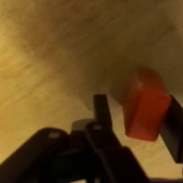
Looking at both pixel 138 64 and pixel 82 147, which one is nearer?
pixel 82 147

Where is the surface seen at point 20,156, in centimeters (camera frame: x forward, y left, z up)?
(10.4, 2.5, -2.3)

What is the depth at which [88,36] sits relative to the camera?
162mm

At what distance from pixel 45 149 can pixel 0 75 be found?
7.7cm

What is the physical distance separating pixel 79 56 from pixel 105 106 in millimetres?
35

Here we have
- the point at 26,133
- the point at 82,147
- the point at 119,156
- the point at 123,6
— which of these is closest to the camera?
the point at 119,156

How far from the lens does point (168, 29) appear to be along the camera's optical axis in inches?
6.40

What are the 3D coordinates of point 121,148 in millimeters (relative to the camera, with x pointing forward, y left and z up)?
(102, -10, -20)

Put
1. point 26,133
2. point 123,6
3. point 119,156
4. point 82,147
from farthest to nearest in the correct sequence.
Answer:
point 26,133 > point 123,6 > point 82,147 > point 119,156

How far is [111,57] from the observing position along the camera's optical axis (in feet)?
0.551

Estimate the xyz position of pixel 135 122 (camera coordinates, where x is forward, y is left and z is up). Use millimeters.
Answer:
(154, -23, -16)

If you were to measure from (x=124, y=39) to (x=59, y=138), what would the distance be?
0.075m

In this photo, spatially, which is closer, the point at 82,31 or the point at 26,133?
the point at 82,31

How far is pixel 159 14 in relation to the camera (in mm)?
159

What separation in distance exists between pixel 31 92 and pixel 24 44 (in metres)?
0.030

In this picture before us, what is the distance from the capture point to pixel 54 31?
159mm

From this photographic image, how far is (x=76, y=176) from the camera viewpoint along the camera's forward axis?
12.1 centimetres

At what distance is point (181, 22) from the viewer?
0.529 ft

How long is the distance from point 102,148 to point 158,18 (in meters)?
0.088

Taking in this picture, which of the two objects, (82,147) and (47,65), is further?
(47,65)

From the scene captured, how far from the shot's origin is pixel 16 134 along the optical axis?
0.612ft

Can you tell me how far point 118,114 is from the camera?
0.605 feet

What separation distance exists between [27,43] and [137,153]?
0.338 feet
